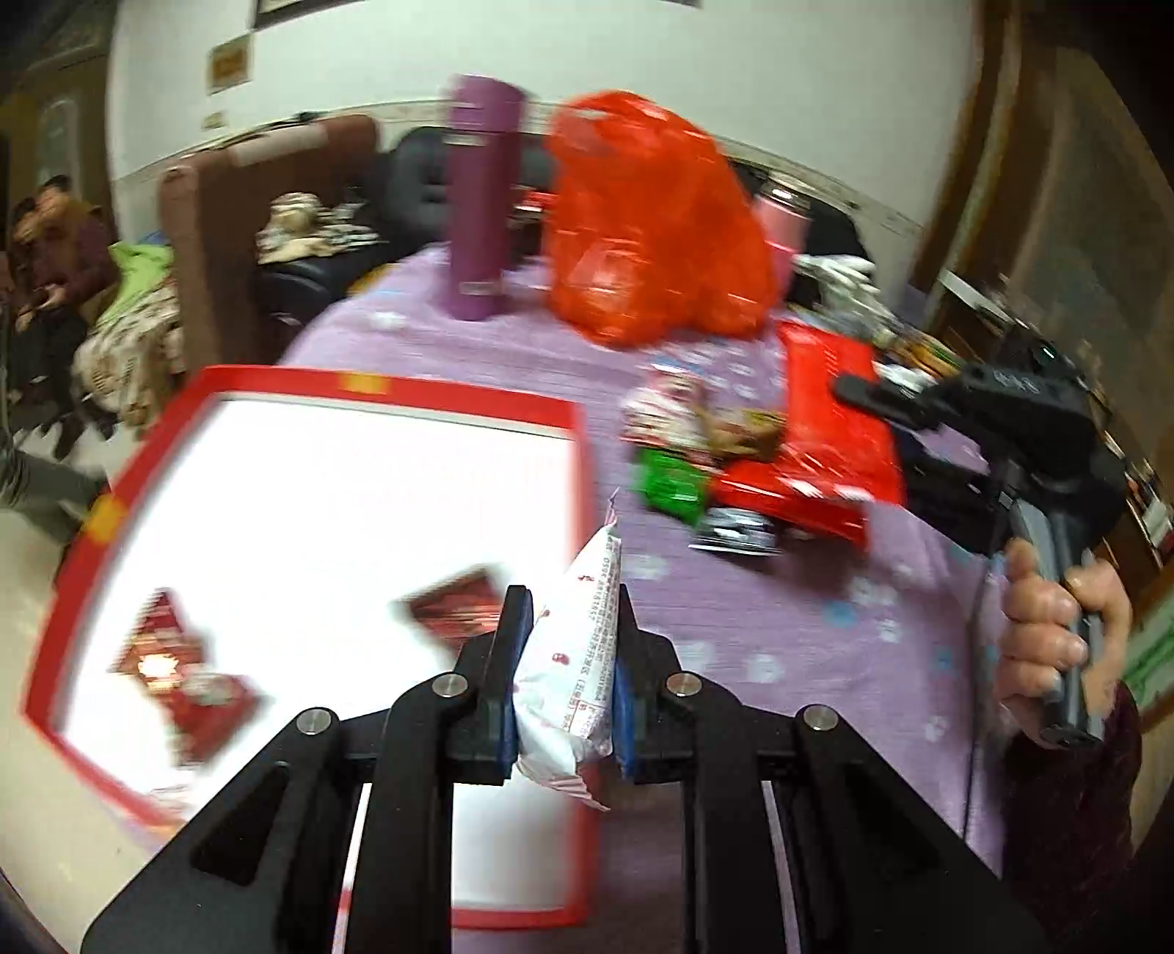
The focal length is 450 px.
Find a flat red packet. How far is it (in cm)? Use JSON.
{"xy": [830, 426], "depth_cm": 18.2}
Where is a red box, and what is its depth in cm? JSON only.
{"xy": [382, 386], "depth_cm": 26.2}
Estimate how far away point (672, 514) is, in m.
0.267
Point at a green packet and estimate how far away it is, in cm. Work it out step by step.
Pixel: (672, 481)
Opposite edges: (636, 471), (706, 501)
Span in pixels = √((706 - 636)² + (501 - 471)²) = 76 px
Actual span ≈ 4.6 cm
Depth = focal length · actual span / span in pixels = 450 · 4.6 / 76 = 27.2 cm
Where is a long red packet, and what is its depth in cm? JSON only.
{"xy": [800, 507], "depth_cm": 24.5}
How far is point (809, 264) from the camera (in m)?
0.550
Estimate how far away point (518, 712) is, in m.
0.077
